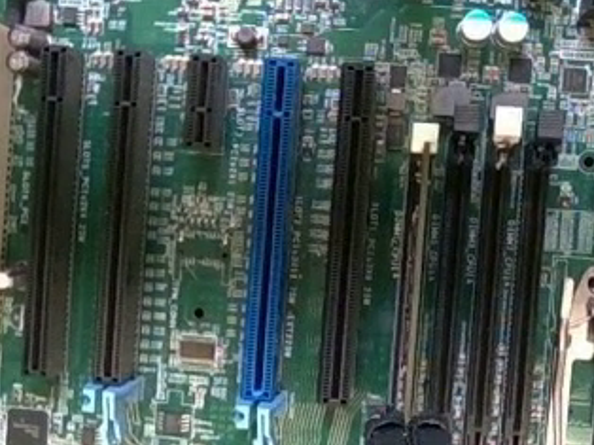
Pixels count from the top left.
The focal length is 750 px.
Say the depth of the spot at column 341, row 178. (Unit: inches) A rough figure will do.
About 8 in.
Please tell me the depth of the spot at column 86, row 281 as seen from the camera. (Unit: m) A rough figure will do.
Roughly 0.21 m from the viewpoint.
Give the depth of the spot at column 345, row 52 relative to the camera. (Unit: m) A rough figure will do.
Roughly 0.20 m.
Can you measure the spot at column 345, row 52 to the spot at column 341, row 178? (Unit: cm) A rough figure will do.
It comes to 4 cm.
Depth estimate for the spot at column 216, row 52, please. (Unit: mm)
About 208 mm from the camera.
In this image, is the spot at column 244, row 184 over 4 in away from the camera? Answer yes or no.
yes
